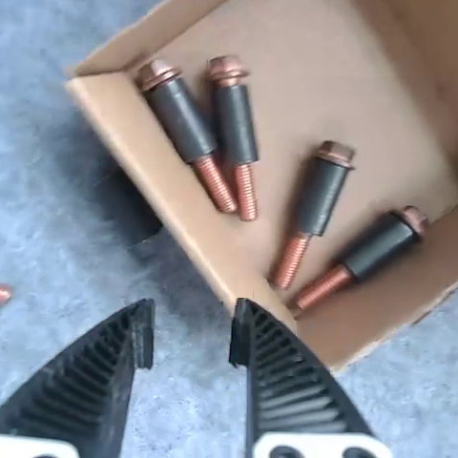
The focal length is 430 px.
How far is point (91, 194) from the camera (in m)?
0.21
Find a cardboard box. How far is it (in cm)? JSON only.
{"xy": [375, 75], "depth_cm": 21.1}
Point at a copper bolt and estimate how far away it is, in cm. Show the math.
Location: (208, 171)
Edges: (200, 158), (231, 212)
Apparent span = sqrt((231 - 200)^2 + (212 - 158)^2) = 62 px
Actual span: about 3.0 cm
Distance from the camera = focal length * actual span / apparent span = 430 * 3.0 / 62 = 20.8 cm
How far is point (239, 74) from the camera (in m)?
0.19
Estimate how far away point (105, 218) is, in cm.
21.0
